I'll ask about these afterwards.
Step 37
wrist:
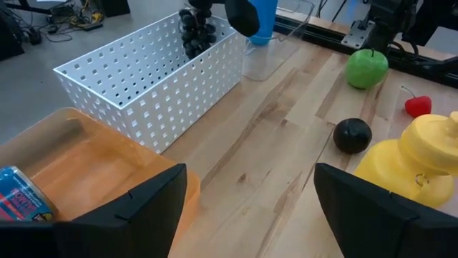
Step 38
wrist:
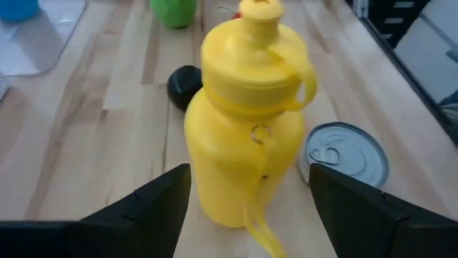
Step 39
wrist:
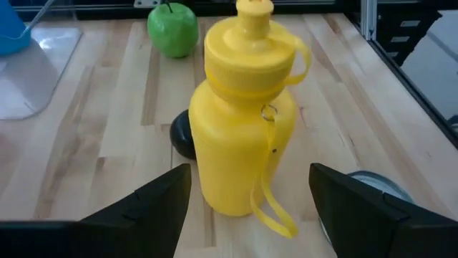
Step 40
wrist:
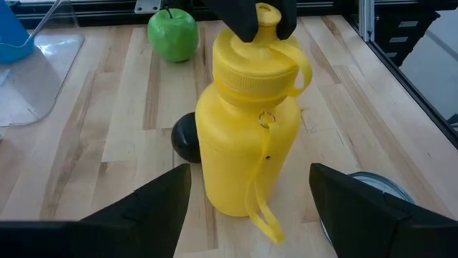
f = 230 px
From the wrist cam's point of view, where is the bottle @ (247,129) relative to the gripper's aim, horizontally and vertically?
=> Move 0.1 cm left and 1.0 cm up.
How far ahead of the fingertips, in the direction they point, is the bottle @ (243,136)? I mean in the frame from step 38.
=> About 1.2 cm, forward only.
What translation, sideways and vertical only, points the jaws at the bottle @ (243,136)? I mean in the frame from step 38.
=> Translate 0.4 cm left and 1.3 cm up.
